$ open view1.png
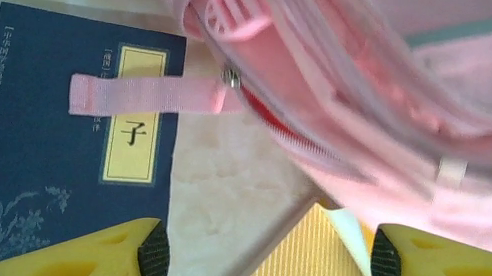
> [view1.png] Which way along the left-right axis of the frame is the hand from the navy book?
right
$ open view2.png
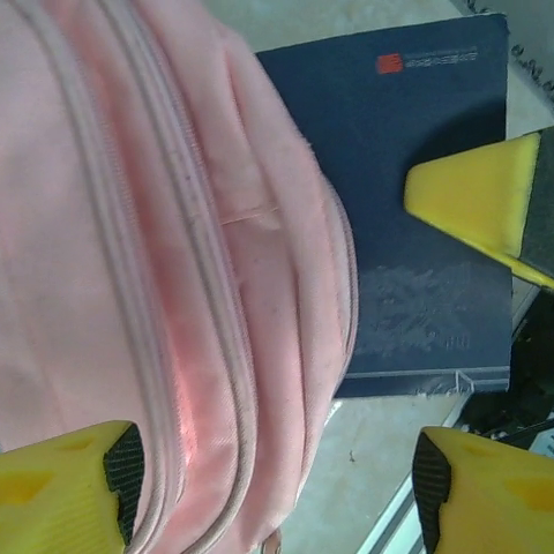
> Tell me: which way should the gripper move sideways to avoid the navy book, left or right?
left
